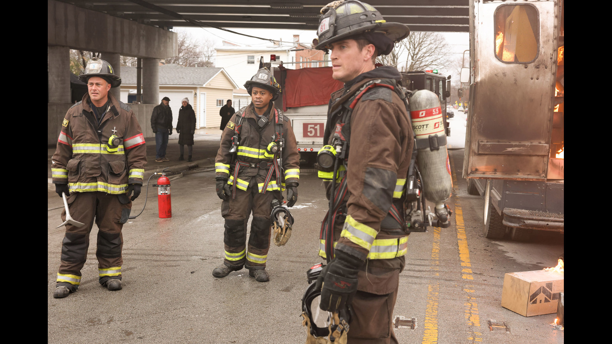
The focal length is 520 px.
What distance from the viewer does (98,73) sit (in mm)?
4930

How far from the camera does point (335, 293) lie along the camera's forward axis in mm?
2342

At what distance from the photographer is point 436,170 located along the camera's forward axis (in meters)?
2.65

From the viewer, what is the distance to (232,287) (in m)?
5.17

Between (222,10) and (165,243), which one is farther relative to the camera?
(222,10)

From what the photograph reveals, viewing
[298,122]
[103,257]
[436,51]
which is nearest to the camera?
[103,257]

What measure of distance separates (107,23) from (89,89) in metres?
18.0

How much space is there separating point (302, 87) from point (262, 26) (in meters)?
12.8

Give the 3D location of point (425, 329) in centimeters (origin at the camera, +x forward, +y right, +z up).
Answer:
(416, 96, -126)

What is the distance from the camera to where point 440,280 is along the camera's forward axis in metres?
5.40

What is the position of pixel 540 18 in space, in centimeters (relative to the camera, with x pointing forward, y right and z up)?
(596, 268, 176)

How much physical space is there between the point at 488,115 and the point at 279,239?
114 inches

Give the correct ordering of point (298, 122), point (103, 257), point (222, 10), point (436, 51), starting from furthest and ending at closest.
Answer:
point (436, 51) > point (222, 10) > point (298, 122) > point (103, 257)

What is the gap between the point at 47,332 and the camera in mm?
3967

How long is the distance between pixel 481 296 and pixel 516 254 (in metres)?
1.73

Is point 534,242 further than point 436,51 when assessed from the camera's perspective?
No

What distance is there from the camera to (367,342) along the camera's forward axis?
8.49 feet

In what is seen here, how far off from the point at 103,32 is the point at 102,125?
17849 millimetres

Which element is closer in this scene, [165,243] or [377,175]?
[377,175]

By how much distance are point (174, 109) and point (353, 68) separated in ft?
123

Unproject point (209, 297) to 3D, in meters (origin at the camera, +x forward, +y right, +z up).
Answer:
(4.86, -0.90, -1.17)

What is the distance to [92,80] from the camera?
4.95 metres

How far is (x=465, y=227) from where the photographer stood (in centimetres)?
795
